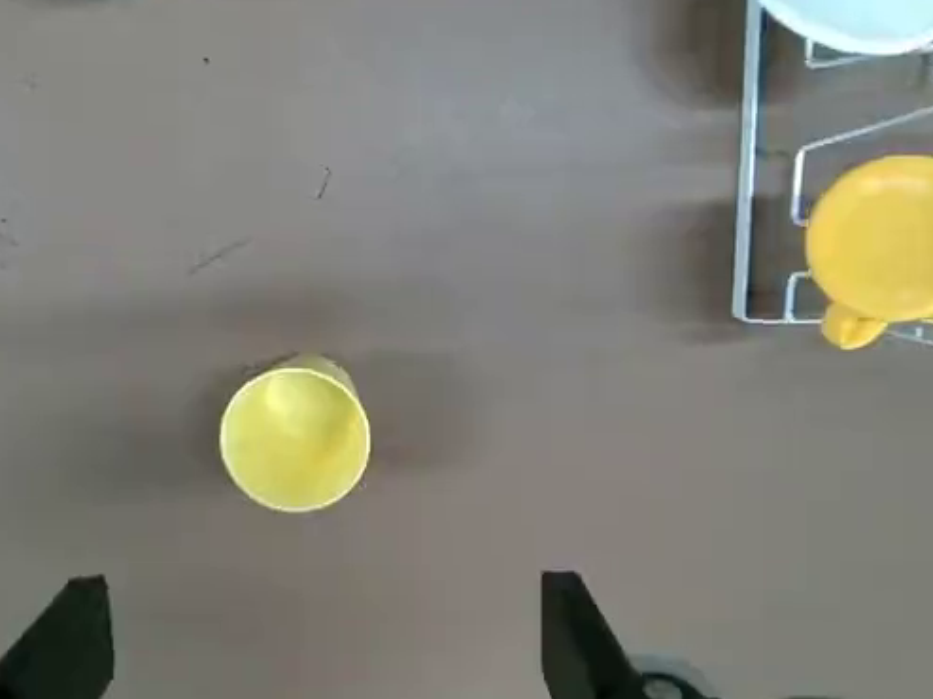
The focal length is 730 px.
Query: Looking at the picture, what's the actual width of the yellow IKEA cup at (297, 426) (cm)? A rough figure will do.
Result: 8 cm.
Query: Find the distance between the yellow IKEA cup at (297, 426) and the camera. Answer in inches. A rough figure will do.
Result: 16 in.
